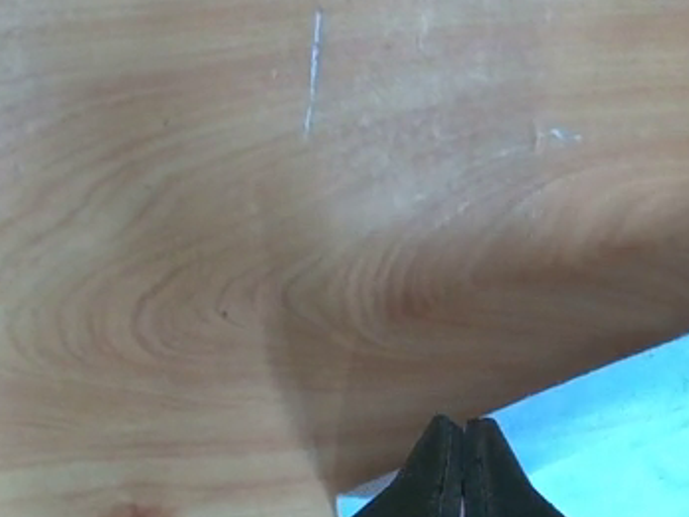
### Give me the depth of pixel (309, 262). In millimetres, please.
Its depth is about 179 mm.

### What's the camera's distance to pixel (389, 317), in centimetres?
Around 18.8 cm.

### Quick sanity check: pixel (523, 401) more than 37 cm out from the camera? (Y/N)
N

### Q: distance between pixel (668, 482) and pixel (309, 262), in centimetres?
~11.6 cm

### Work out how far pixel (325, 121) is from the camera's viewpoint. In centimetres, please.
Its depth is about 17.0 cm.

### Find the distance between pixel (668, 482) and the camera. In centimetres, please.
It's 21.7 cm away.

